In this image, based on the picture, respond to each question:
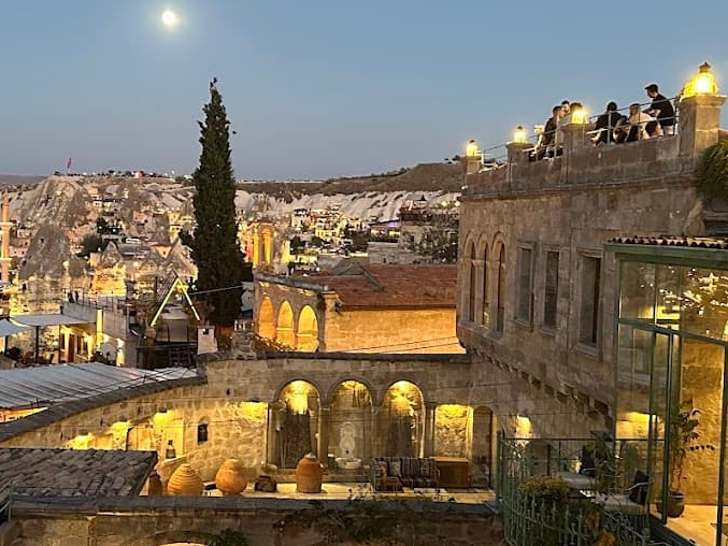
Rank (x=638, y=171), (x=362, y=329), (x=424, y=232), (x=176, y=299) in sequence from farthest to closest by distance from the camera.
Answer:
(x=424, y=232) → (x=176, y=299) → (x=362, y=329) → (x=638, y=171)

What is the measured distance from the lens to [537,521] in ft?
37.3

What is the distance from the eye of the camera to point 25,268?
5270 cm

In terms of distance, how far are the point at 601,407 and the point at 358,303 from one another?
15268 millimetres

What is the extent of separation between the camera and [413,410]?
26.7m

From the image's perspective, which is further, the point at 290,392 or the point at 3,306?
the point at 3,306

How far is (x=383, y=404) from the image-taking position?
2673cm

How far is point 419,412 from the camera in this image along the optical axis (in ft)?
86.5

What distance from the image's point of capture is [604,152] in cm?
1665

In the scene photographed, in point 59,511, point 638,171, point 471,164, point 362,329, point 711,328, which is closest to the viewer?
point 711,328

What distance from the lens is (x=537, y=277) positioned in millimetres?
19504

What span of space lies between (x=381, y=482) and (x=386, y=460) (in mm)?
1460

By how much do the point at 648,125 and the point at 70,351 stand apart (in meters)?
37.4

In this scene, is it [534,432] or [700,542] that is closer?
[700,542]

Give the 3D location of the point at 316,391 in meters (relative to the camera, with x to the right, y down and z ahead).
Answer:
(-1.38, 3.40, 25.83)

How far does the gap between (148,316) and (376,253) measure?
20891mm

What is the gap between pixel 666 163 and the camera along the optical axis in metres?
14.5

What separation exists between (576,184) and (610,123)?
1260mm

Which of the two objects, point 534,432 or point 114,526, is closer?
point 114,526

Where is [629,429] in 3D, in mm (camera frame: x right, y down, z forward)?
(3523, 2096, 12471)

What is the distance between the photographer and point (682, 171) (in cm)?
1398

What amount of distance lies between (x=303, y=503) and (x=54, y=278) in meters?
42.2

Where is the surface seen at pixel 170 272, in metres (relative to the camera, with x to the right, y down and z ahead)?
(-13.24, -0.02, 60.88)
